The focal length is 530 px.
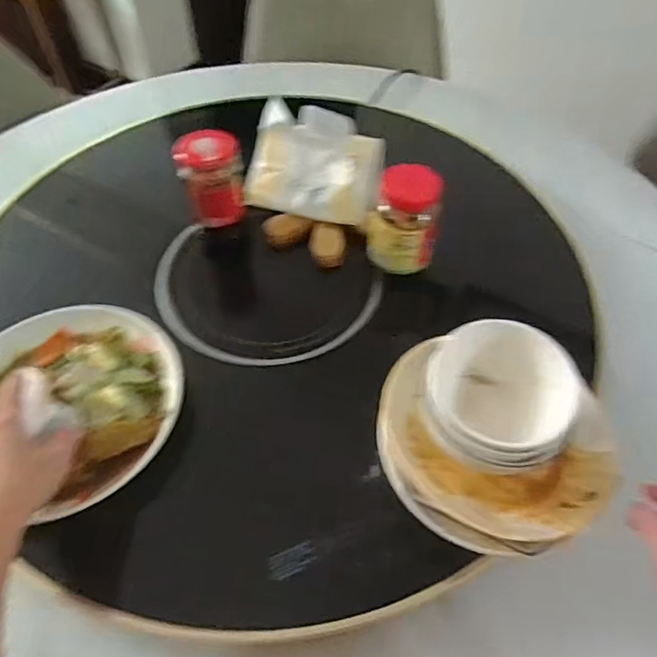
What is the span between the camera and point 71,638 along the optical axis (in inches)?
18.63

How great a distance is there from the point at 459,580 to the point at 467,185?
0.67 meters

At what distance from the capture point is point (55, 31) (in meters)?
2.17

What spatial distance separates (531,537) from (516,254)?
588 mm

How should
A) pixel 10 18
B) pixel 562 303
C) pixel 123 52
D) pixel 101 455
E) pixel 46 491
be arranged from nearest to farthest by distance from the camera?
pixel 46 491, pixel 101 455, pixel 562 303, pixel 10 18, pixel 123 52

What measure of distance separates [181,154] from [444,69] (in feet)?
2.34

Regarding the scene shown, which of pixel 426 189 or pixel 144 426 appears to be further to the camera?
pixel 426 189

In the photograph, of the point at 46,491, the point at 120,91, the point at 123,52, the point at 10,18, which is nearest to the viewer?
the point at 46,491

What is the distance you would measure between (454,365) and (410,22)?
0.84 meters

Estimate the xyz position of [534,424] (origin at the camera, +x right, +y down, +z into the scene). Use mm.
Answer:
(167, 78, 430)

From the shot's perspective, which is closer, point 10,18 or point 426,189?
point 426,189

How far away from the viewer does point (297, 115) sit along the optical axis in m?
0.64

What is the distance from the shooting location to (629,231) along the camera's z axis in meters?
0.79

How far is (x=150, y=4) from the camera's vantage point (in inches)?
85.27

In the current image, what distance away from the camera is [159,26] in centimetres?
225.2

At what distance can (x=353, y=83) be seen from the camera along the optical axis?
1018mm

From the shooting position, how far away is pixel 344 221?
0.68 m

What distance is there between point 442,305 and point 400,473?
56.3cm

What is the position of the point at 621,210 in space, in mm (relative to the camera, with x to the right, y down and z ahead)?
(448, -180, 814)

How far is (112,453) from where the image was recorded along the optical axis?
0.49 meters

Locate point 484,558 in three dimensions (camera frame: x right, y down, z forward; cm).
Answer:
(13.6, 20.0, 46.3)

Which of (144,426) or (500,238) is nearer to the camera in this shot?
(144,426)

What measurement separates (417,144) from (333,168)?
14.60 inches
